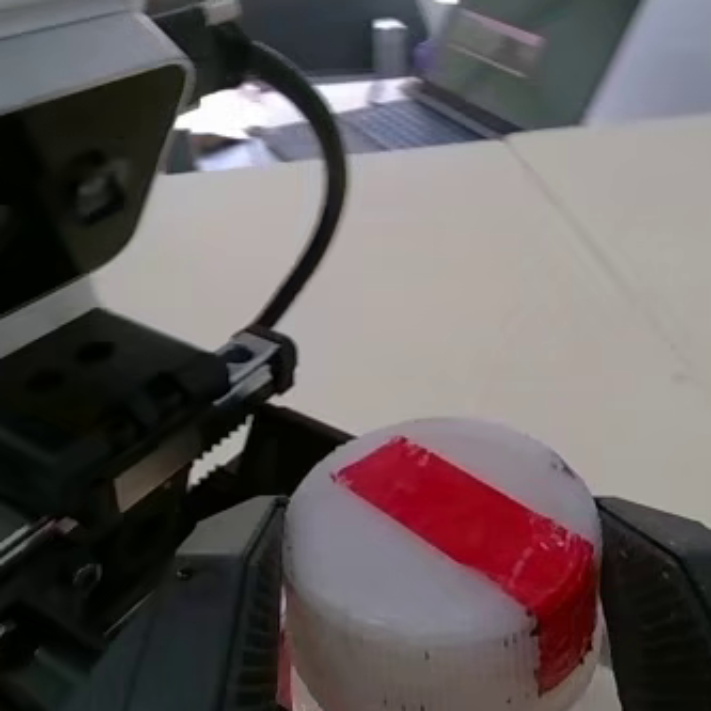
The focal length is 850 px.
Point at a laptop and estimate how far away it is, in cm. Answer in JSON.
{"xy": [522, 54], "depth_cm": 93.1}
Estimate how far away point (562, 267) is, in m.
0.507
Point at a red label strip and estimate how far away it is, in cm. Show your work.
Pixel: (530, 556)
Endpoints: (393, 440), (590, 642)
Size in pixels = √((590 − 393)² + (642 − 440)²) = 282 px
Actual size ≈ 3.3 cm
Depth = focal length × actual size / size in pixels = 850 × 3.3 / 282 = 9.9 cm
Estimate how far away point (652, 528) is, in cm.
8.7
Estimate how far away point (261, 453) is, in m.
0.169
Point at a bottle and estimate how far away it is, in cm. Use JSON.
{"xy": [445, 635], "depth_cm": 8.6}
